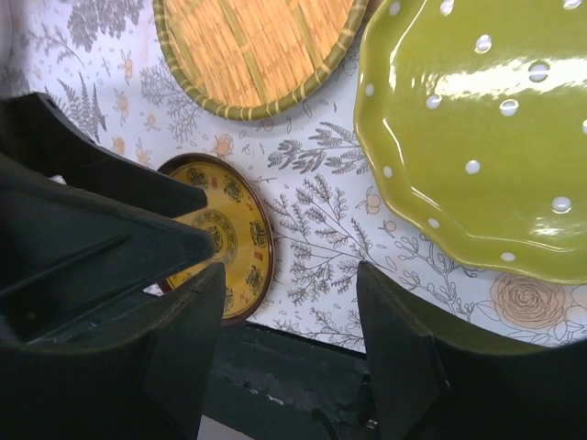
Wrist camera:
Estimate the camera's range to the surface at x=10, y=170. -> The surface at x=10, y=170 sits about 0.123 meters away.
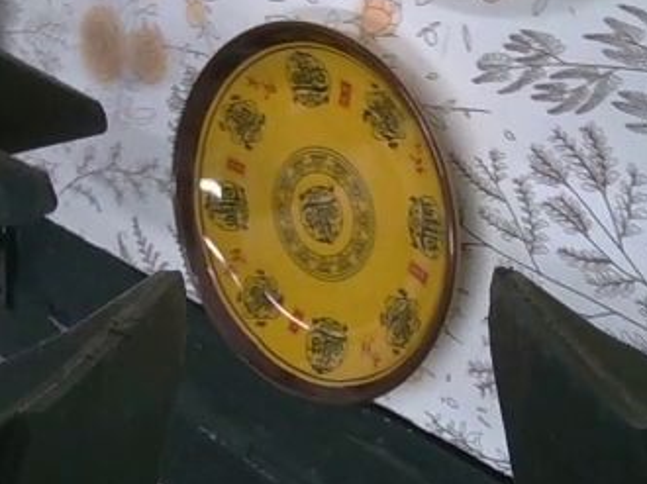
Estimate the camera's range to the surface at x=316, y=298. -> The surface at x=316, y=298 sits about 0.323 meters away.
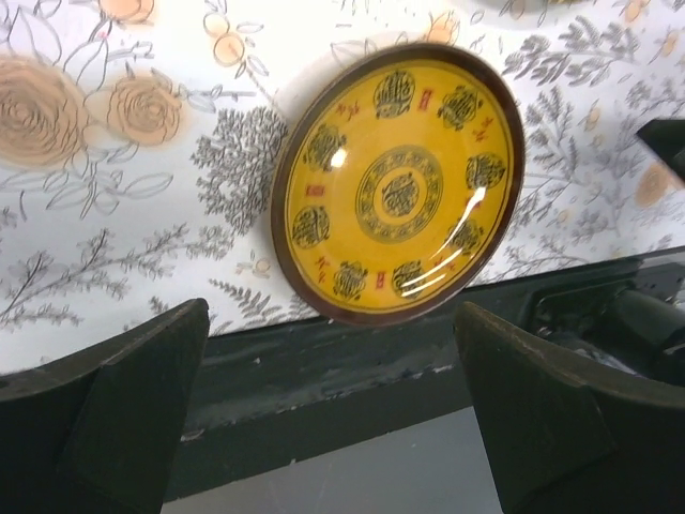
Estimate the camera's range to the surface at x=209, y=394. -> The surface at x=209, y=394 sits about 0.244 meters away.
